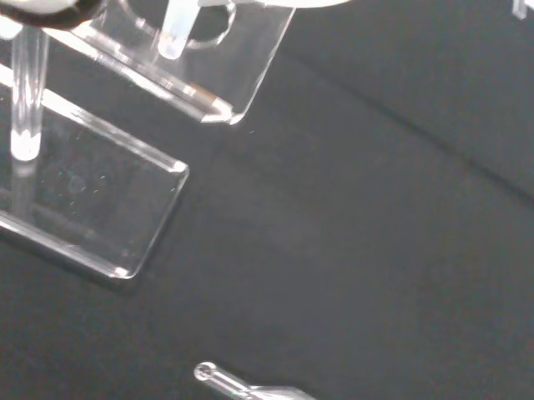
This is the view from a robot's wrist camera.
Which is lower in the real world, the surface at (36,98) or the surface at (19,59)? surface at (36,98)
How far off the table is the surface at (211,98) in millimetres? 186
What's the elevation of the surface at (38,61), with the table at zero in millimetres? 104
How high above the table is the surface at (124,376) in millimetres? 0
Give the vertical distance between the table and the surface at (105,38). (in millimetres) 181
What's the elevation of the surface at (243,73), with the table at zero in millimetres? 189
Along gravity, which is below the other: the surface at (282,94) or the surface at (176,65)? surface at (282,94)
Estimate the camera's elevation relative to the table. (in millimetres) 340
